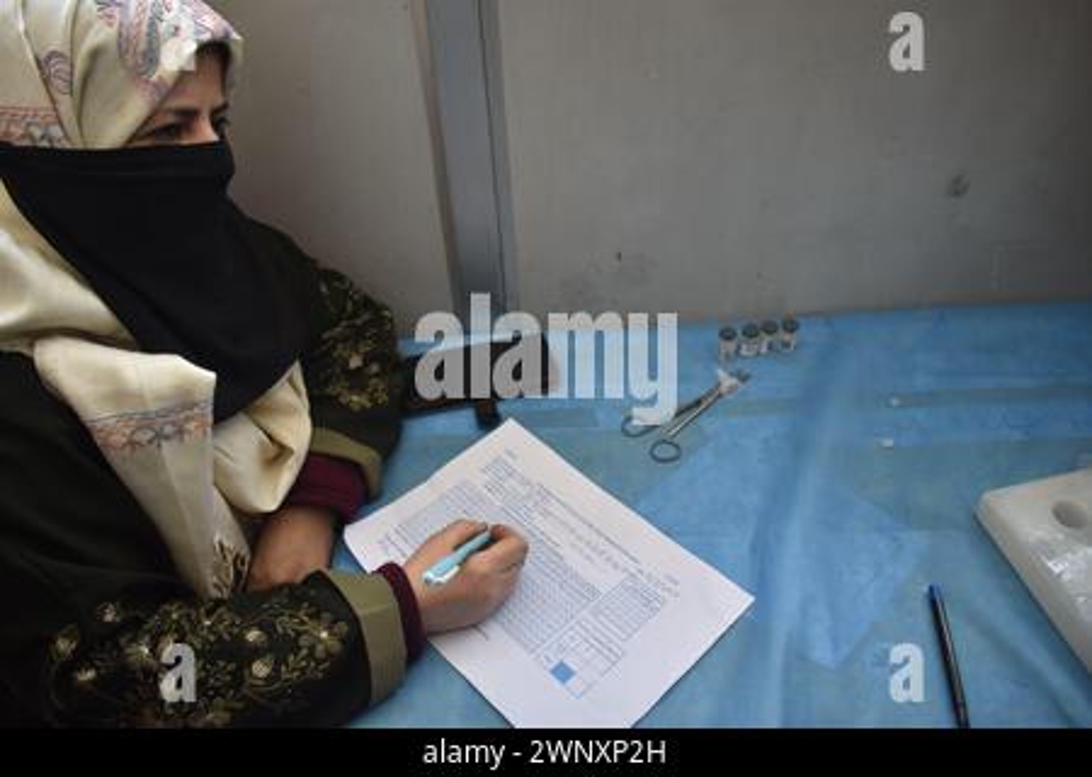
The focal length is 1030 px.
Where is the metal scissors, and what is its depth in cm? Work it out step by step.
Pixel: (683, 418)
Edges: (649, 450), (748, 372)
Span in the image = √((748 − 649)² + (450 − 372)²) = 126 px
True span ≈ 11.8 cm
Distance = focal length × true span / span in the image = 1030 × 11.8 / 126 = 96.5 cm
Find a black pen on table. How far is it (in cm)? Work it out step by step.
Pixel: (950, 656)
Edges: (933, 586), (964, 727)
Span in the image = √((964 − 933)² + (727 − 586)²) = 144 px
True span ≈ 11.3 cm
Distance = focal length × true span / span in the image = 1030 × 11.3 / 144 = 80.8 cm
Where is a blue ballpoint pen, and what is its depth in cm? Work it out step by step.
Pixel: (457, 559)
Edges: (428, 583), (491, 530)
Span in the image = √((491 − 428)² + (583 − 530)²) = 82 px
True span ≈ 6.4 cm
Distance = focal length × true span / span in the image = 1030 × 6.4 / 82 = 80.4 cm
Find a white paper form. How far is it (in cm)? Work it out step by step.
Pixel: (569, 586)
Edges: (418, 489), (680, 673)
Span in the image = √((680 − 418)² + (673 − 489)²) = 320 px
True span ≈ 25.9 cm
Distance = focal length × true span / span in the image = 1030 × 25.9 / 320 = 83.4 cm
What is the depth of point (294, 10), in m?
0.880
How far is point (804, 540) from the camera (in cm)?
87.2
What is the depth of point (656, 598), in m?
0.828
